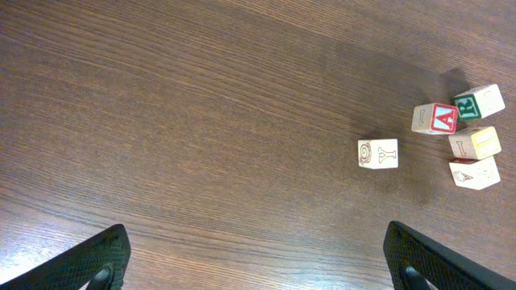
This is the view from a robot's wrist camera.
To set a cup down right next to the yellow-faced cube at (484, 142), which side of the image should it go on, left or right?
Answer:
right
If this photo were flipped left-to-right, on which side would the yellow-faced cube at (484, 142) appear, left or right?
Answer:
left
